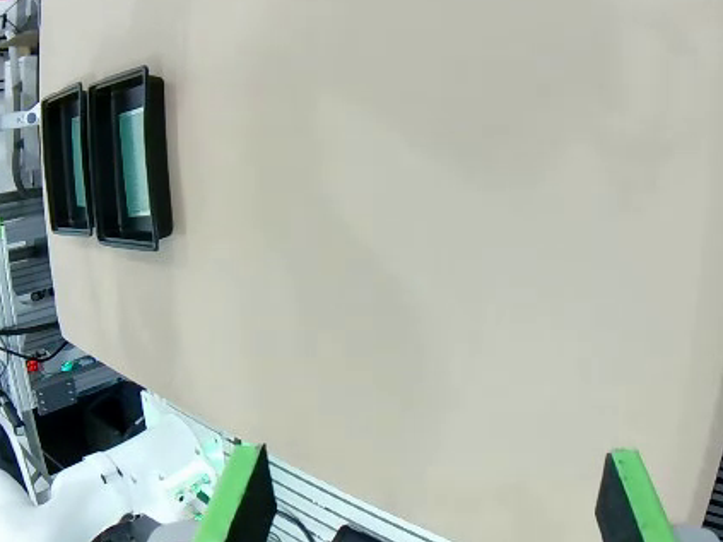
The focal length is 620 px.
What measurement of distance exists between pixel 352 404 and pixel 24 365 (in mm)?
1645

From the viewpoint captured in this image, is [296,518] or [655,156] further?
[296,518]

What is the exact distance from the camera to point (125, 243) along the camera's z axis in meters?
0.656

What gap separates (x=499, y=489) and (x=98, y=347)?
63.5 cm

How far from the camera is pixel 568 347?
36.8cm

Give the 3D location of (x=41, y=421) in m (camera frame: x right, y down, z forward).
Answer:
(-1.507, 0.678, 2.536)

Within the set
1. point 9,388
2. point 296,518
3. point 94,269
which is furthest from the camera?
point 9,388

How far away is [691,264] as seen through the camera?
1.008ft

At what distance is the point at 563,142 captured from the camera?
344 millimetres

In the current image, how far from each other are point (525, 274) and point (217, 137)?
32.1cm

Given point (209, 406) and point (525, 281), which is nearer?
point (525, 281)

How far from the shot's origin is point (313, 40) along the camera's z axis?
0.454m

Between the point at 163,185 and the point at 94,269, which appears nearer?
the point at 163,185

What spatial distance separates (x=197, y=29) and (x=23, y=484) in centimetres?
177.5

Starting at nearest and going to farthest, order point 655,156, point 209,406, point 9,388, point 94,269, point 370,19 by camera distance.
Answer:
point 655,156 < point 370,19 < point 209,406 < point 94,269 < point 9,388

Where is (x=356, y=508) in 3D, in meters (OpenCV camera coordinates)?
(-0.011, 0.305, 0.747)

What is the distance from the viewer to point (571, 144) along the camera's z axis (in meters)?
0.340

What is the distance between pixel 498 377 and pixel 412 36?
24.1cm

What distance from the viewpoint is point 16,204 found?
217.8 centimetres

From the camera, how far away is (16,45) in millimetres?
2084

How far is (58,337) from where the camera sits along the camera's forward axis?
199.7 cm

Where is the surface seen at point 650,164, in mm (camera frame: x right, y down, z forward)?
(160, -61, 312)

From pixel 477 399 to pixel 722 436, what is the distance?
0.173 m
